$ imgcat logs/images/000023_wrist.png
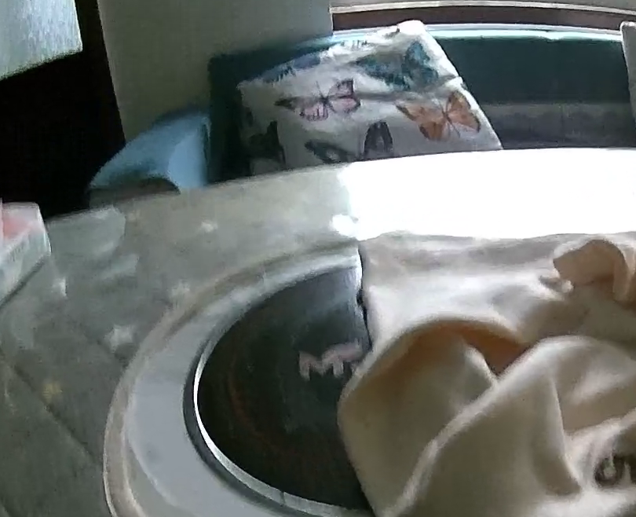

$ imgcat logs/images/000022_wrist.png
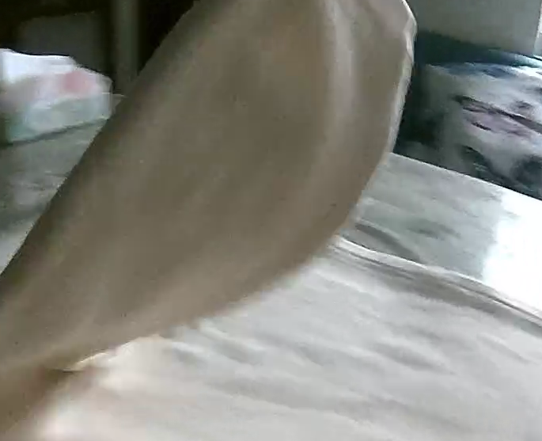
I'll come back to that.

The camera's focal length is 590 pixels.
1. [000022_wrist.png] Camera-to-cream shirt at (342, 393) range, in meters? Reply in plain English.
It's about 0.26 meters away.
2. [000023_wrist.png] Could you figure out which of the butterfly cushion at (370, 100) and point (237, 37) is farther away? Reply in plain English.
point (237, 37)
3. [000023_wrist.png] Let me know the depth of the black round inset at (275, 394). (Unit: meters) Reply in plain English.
The camera is 0.30 meters from the black round inset at (275, 394).
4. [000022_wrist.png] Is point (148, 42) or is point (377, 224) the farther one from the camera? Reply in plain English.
Point (148, 42) is further.
